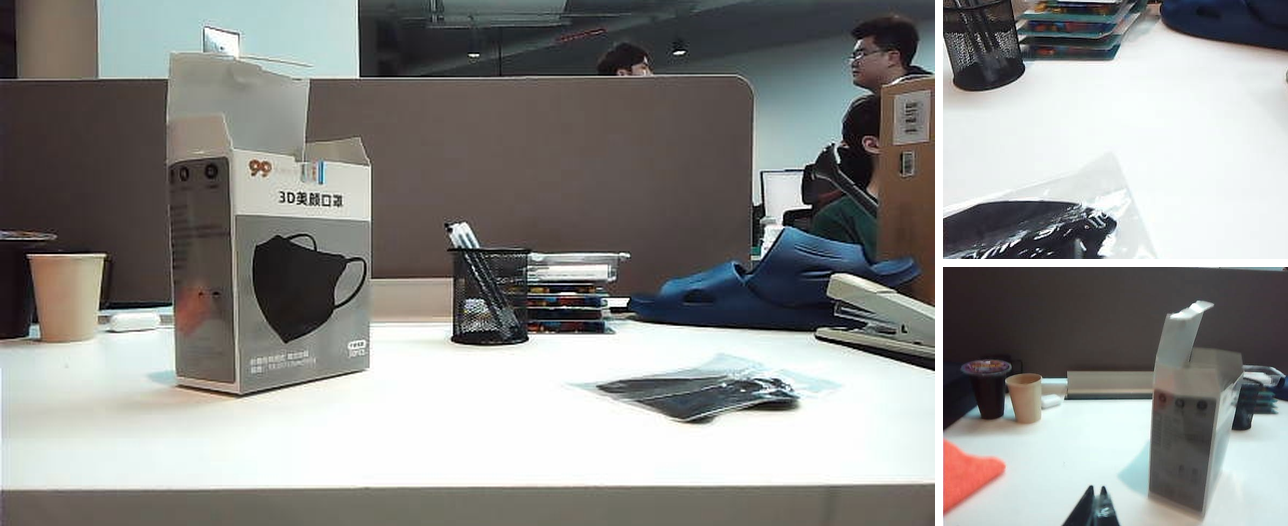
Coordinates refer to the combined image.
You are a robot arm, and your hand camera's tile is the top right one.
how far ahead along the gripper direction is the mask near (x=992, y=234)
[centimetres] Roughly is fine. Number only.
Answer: 17
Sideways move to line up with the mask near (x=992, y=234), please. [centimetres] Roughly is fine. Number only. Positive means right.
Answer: -9
